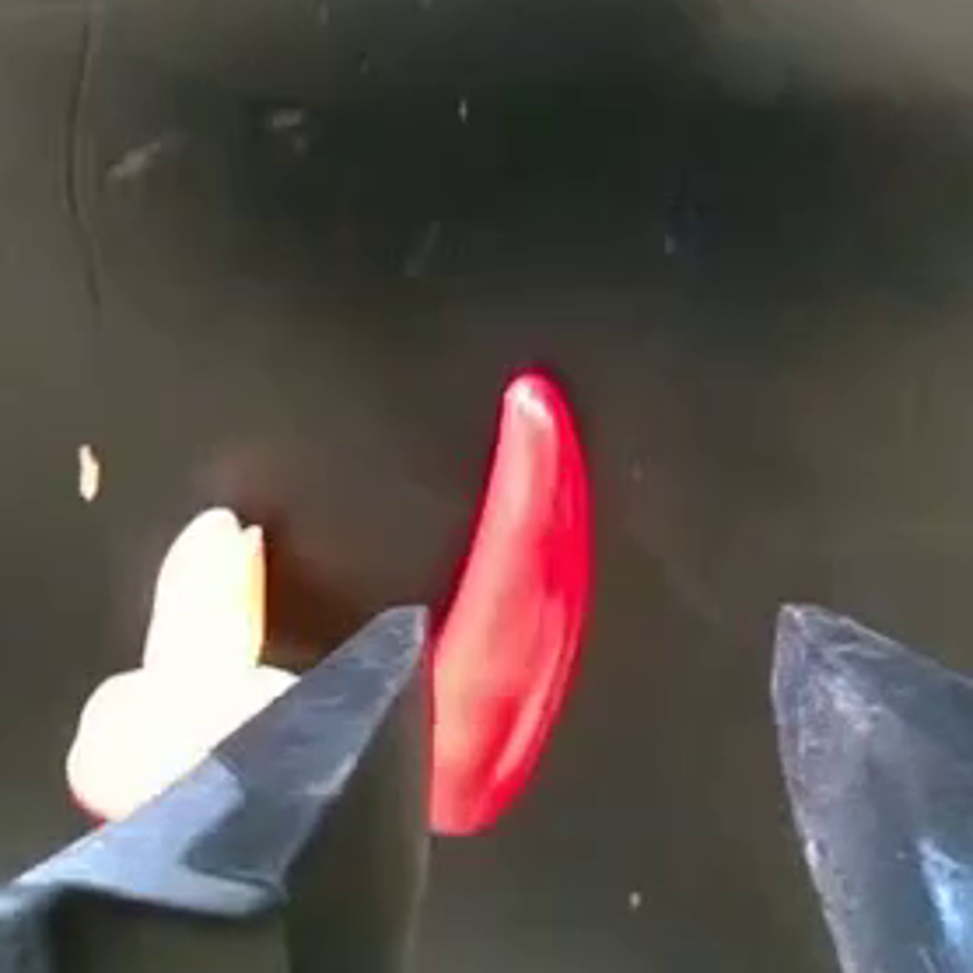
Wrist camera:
How long is the slim red chilli in reality?
(1) 5cm
(2) 3cm
(3) 1cm

(1) 5cm

